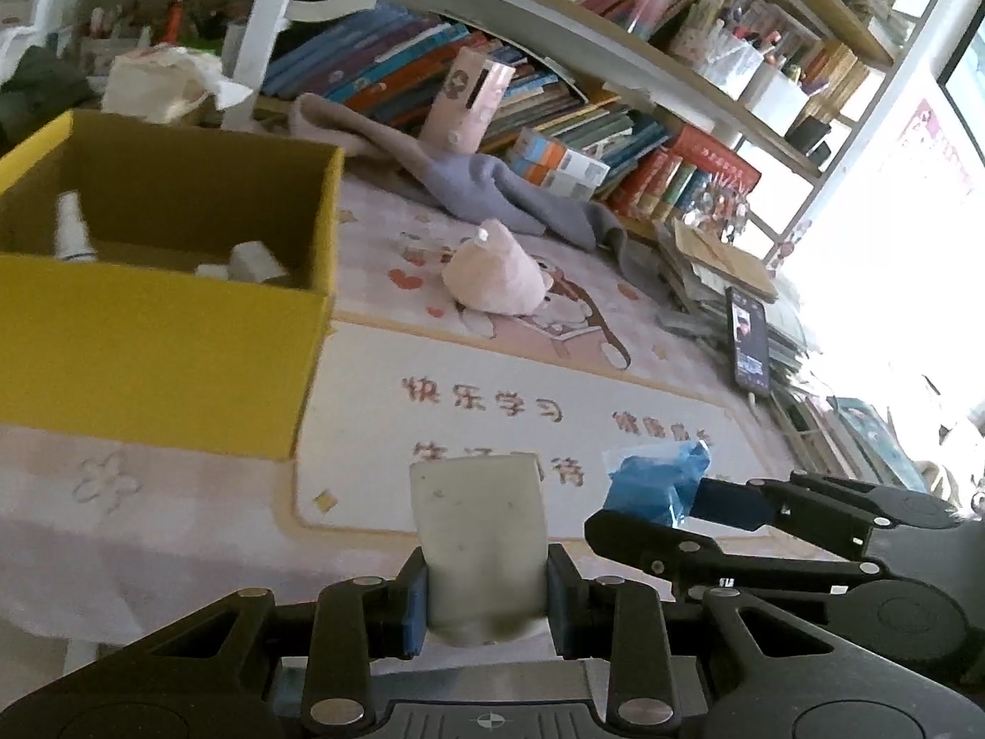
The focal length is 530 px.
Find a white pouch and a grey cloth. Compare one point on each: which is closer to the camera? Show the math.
White pouch: pixel (479, 544), depth ≈ 12.4 cm
Grey cloth: pixel (491, 188), depth ≈ 62.7 cm
Depths: 12.4 < 62.7
Closer to the camera: white pouch
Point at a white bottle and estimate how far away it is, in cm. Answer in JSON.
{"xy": [72, 230], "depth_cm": 22.9}
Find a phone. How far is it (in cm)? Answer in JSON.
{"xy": [748, 339], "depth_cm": 66.9}
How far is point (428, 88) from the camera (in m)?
0.647
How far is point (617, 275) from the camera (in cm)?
74.1
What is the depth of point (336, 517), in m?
0.285
